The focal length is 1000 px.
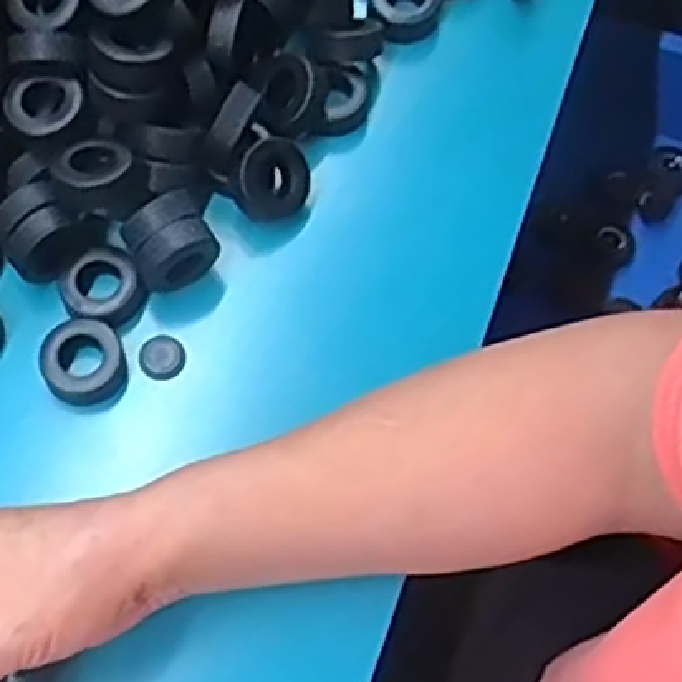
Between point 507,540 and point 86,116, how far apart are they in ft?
0.884

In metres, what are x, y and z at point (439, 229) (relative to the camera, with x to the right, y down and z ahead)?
(0.067, -0.079, 0.726)

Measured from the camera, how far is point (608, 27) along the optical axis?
0.869 m

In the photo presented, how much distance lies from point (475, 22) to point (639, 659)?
383mm

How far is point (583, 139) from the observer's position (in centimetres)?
84.1

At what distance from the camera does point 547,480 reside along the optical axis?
37.5 centimetres

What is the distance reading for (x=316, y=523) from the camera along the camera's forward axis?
14.35 inches

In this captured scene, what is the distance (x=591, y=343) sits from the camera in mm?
391

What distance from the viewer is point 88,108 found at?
0.464 meters

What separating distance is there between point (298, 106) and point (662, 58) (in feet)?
1.582

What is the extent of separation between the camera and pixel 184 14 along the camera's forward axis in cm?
47.3

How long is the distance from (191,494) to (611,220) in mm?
580

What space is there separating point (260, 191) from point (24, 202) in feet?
0.368

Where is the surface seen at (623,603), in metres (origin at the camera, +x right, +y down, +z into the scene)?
(0.144, 0.137, 0.530)

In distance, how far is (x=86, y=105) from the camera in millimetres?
463

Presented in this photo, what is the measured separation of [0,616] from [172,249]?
0.183 meters

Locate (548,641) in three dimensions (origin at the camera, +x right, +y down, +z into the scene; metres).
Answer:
(0.110, 0.161, 0.543)

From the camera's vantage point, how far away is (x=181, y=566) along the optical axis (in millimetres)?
360
